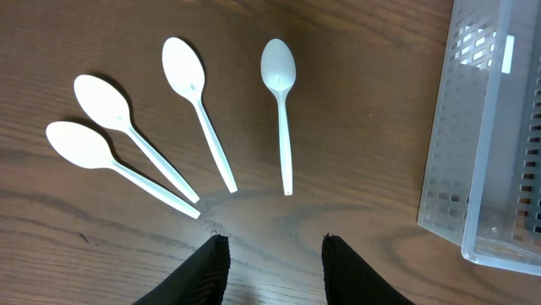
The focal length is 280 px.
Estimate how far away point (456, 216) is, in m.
0.239
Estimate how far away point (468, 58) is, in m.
0.268
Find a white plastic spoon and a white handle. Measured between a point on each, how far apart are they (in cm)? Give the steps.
White plastic spoon: pixel (104, 104), depth ≈ 27.8 cm
White handle: pixel (162, 164), depth ≈ 28.4 cm
Difference in the image plane ≈ 8.4 cm
Depth difference = 28.4 - 27.8 = 0.6 cm
Distance = √(difference in the image plane² + depth difference²) = √(8.4² + 0.6²) = 8.4 cm
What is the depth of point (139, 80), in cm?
28.8
